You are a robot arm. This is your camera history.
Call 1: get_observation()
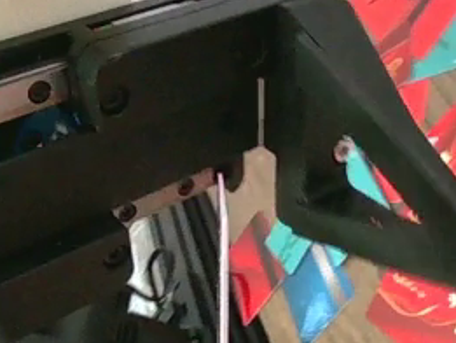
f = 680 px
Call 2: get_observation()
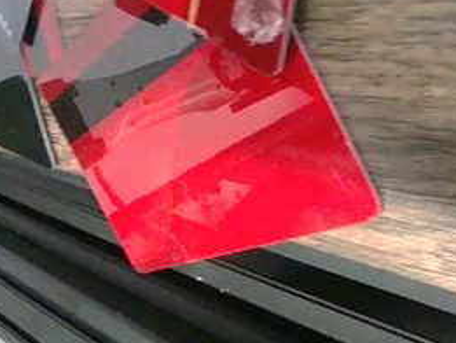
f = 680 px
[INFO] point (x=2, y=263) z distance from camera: 10 in
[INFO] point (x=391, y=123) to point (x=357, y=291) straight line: 2 in
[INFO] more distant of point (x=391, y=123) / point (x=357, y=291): point (x=357, y=291)
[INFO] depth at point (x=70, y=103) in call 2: 6 in
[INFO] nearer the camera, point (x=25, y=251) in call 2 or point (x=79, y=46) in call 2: point (x=79, y=46) in call 2
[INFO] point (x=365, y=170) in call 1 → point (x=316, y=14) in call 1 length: 12 in
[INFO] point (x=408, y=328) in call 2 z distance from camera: 5 in
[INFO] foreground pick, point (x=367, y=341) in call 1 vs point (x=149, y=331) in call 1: point (x=367, y=341) in call 1
